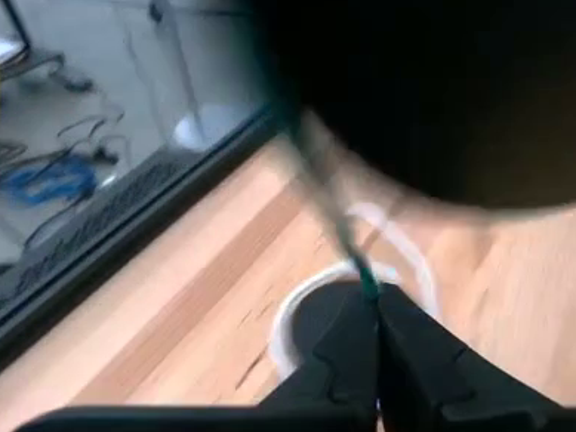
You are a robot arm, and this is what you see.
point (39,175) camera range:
1.89 m.
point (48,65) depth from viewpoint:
2.54 m.
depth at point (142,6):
3.44 m.
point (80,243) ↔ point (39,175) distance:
1.75 m.
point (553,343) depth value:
0.25 m.
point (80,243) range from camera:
0.34 m.
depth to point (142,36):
2.98 m.
